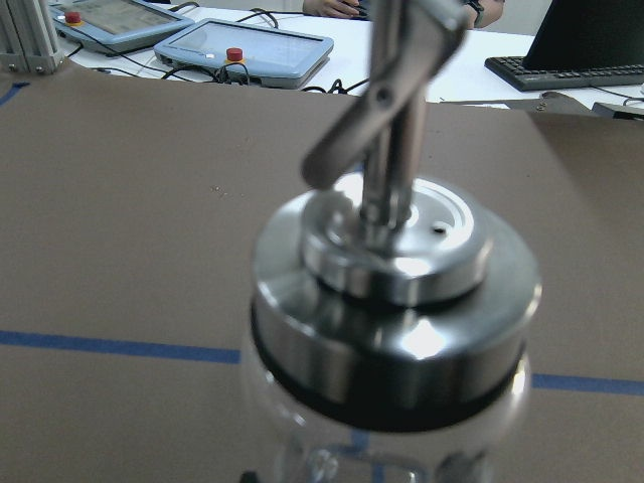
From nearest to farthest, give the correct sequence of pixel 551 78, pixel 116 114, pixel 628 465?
1. pixel 628 465
2. pixel 116 114
3. pixel 551 78

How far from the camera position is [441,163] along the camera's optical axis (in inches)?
18.96

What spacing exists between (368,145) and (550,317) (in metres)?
0.251

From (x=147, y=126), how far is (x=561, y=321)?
43.2 centimetres

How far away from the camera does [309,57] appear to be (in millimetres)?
870

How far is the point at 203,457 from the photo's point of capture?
0.241 meters

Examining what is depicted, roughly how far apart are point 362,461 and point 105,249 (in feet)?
0.838

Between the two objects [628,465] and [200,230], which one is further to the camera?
[200,230]

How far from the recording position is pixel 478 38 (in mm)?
1131

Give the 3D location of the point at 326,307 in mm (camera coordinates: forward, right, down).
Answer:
(158, 1, 23)

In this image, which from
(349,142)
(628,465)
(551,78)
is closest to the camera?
(349,142)

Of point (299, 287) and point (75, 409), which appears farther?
point (75, 409)

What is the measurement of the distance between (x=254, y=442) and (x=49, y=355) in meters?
0.137

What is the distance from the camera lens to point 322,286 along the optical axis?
6.45 inches

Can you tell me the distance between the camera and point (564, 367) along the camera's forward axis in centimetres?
30.1

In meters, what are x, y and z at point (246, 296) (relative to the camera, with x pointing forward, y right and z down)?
(0.327, -0.054, 0.040)

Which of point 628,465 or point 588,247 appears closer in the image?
point 628,465

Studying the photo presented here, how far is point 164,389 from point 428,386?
175 mm

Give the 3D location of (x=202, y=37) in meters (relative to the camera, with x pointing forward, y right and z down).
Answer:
(0.924, -0.239, -0.402)

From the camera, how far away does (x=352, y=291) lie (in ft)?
0.511

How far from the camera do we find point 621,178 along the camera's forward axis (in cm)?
48.4

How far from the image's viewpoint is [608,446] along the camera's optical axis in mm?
262

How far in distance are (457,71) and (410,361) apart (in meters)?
0.925
